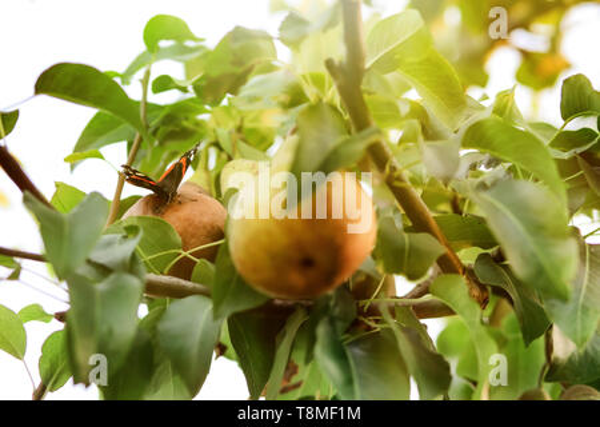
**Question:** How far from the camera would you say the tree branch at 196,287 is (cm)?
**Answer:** The depth is 45.2 centimetres.

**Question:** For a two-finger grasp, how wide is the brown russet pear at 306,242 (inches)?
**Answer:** I'd say 2.6 inches.

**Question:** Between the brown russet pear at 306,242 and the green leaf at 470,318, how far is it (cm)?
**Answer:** Somewhere around 9.2 centimetres.

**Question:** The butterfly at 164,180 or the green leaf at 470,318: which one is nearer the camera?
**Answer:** The green leaf, by the look of it.

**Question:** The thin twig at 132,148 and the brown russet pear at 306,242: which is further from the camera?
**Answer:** The thin twig is deeper.

